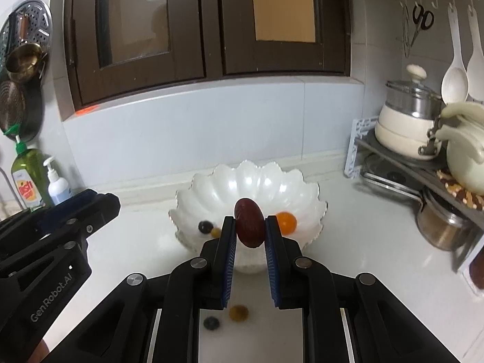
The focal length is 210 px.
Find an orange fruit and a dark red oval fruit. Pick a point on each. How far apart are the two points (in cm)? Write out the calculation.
Orange fruit: pixel (286, 221), depth ≈ 36.7 cm
Dark red oval fruit: pixel (250, 225), depth ≈ 11.5 cm
Gap in the image plane ≈ 9.4 cm
Depth gap = 36.7 - 11.5 = 25.2 cm
Straight-line distance = √(gap in the image plane² + depth gap²) = √(9.4² + 25.2²) = 26.9 cm
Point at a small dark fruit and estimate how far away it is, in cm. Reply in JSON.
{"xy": [205, 227], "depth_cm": 37.8}
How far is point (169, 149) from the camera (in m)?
0.457
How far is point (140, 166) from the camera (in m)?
0.459
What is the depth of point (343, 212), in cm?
42.9
